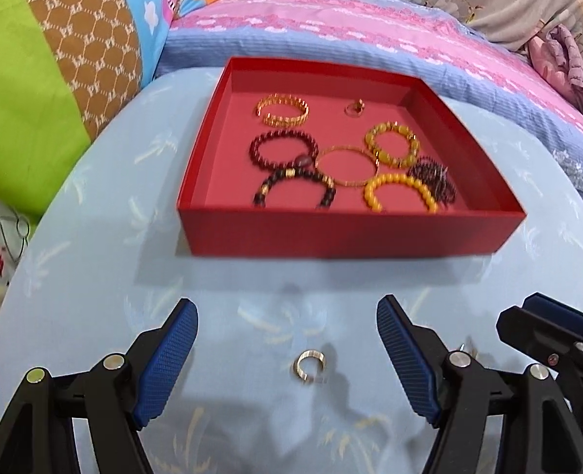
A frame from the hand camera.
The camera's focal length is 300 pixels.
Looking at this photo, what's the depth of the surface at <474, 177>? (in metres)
The camera is 0.24 m from the surface at <474, 177>.
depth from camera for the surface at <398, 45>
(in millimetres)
I'd say 466 mm.
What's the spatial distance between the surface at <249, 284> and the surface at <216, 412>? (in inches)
roughly 3 in
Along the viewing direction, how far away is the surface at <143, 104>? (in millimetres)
Close to 308 mm.
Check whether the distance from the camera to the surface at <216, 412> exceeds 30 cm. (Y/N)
N.
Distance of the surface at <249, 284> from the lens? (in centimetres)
Maybe 18 cm.
